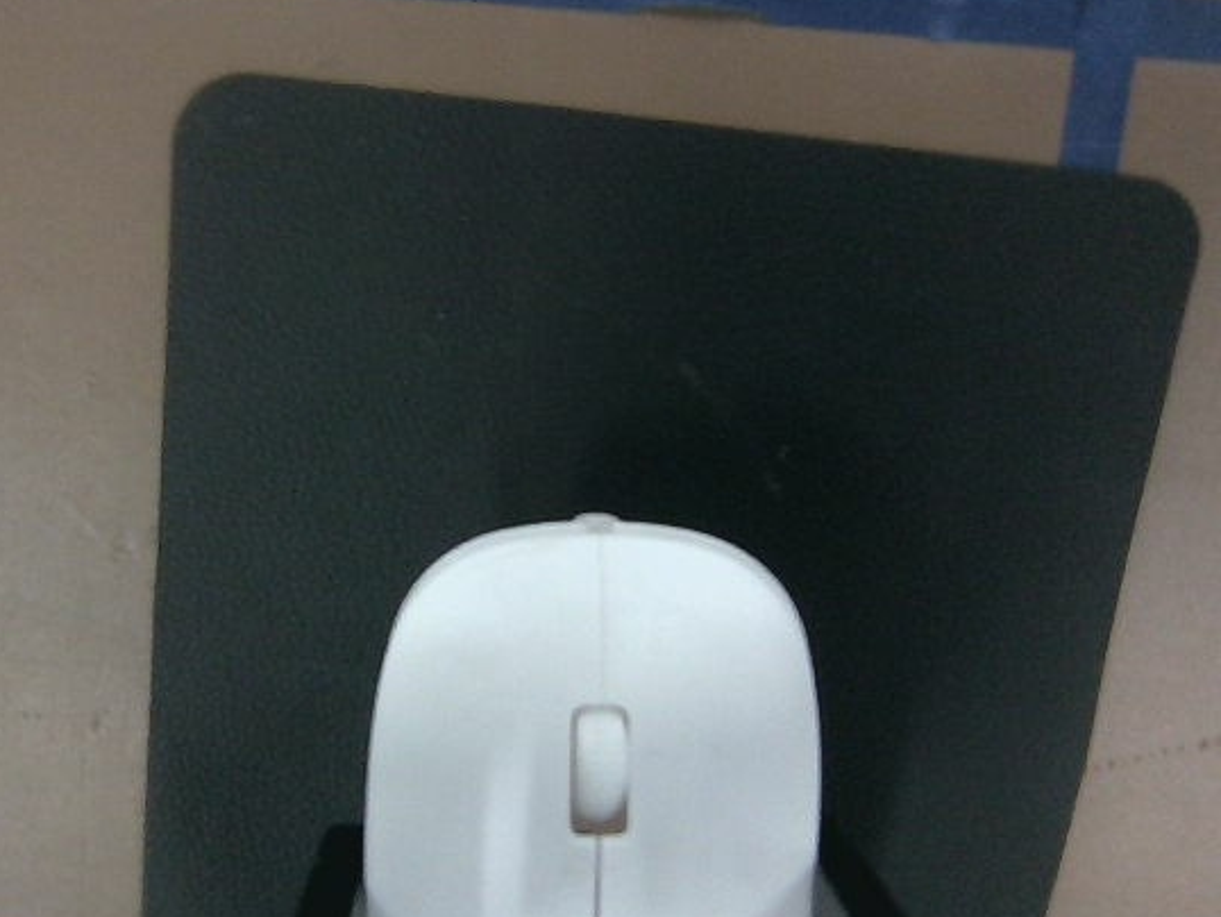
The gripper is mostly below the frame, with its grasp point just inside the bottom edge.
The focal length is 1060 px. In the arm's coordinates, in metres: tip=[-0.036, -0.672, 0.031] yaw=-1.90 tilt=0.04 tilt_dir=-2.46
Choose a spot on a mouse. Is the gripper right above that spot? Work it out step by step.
Mouse: pixel (593, 793)
Spot straight below the gripper: (577, 872)
Offset right in the image: about 0.000 m
Offset up in the image: about 0.023 m
Image right, in the arm's axes = (cos(yaw), sin(yaw)) = (cos(-1.90), sin(-1.90)) = (-0.323, -0.946)
Image up, in the arm's axes = (-sin(yaw), cos(yaw)) = (0.946, -0.323)
Move = offset right * image right + offset up * image up = 0.000 * (-0.323, -0.946) + 0.023 * (0.946, -0.323) = (0.022, -0.007) m
Target = tip + move = (-0.036, -0.672) + (0.022, -0.007) = (-0.014, -0.679) m
Length of the move = sqrt(0.022^2 + (-0.007)^2) = 0.023 m
Lined up (within 0.02 m)? 0.023 >= 0.02, so no
